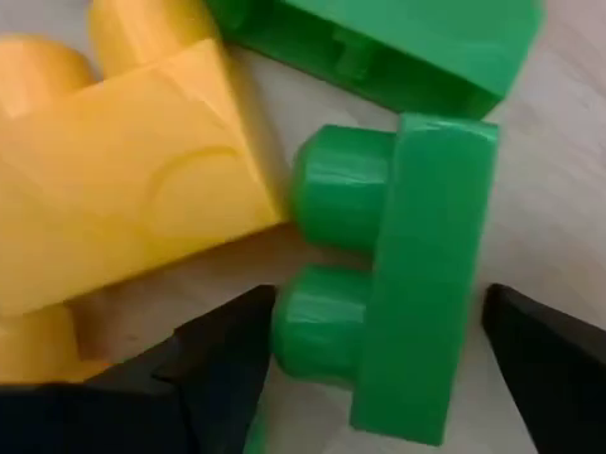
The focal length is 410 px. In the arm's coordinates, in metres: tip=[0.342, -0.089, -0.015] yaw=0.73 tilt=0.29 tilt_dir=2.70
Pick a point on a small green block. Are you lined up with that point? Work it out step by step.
Small green block: pixel (398, 278)
Spot straight below the gripper: (384, 298)
Offset right in the picture ≈ 0.003 m
Offset up in the picture ≈ 0.011 m
Picture right, in the arm's axes = (cos(yaw), sin(yaw)) = (cos(0.73), sin(0.73)) = (0.745, 0.667)
Picture up, in the arm's axes = (-sin(yaw), cos(yaw)) = (-0.667, 0.745)
Move = offset right * picture right + offset up * picture up = 0.003 * (0.745, 0.667) + 0.011 * (-0.667, 0.745) = (-0.005, 0.010) m
Target = tip + move = (0.342, -0.089) + (-0.005, 0.010) = (0.337, -0.079) m
Distance to move = sqrt((-0.005)^2 + 0.010^2) = 0.011 m
Lined up (within 0.02 m)? 0.011 < 0.02, so yes
